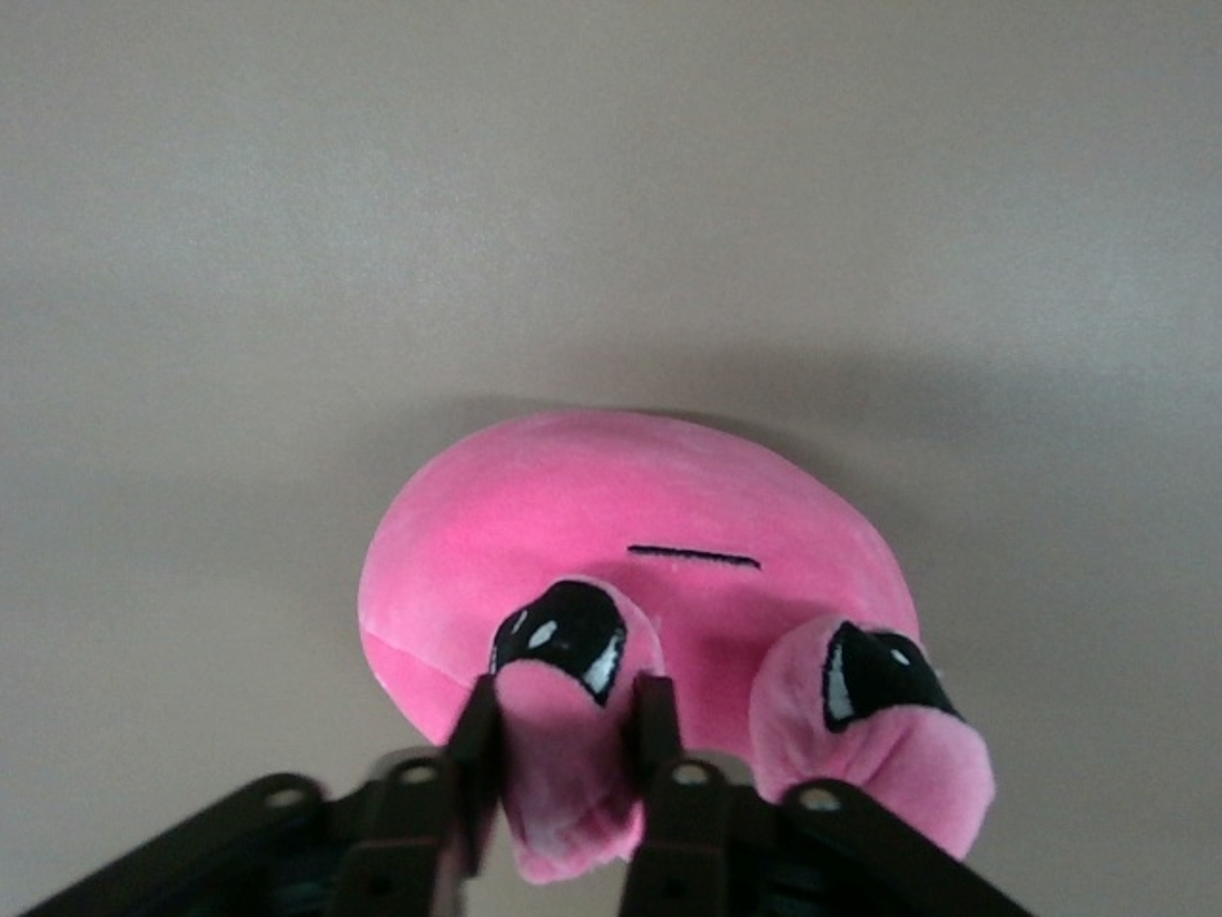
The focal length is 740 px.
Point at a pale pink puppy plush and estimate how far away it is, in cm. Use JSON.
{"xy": [575, 553], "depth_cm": 19.1}
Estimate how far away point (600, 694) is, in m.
0.14
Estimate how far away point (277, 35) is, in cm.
27.8
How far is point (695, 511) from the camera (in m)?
0.19
